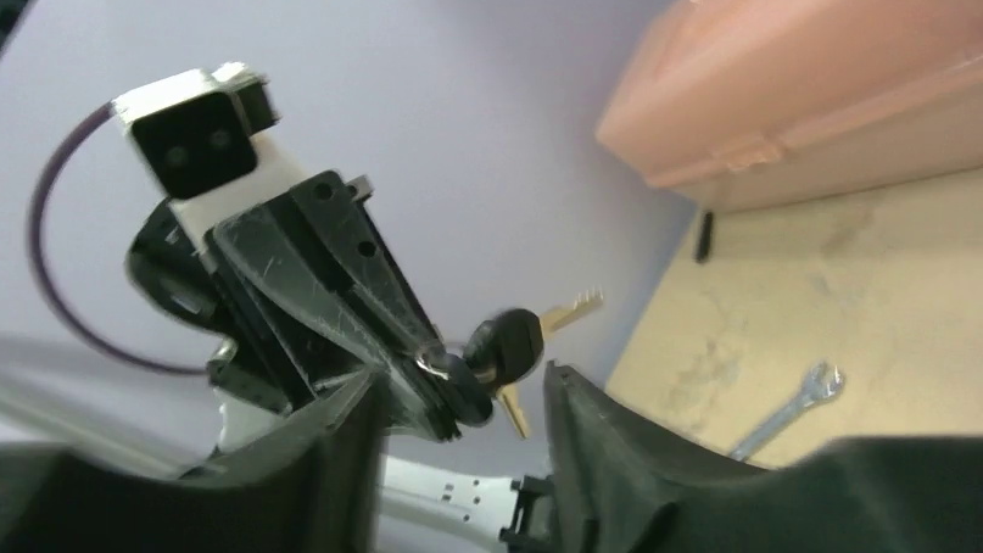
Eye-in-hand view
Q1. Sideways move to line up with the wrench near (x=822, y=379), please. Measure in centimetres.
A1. 29.8 centimetres right

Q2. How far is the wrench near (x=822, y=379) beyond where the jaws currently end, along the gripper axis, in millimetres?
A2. 155 millimetres

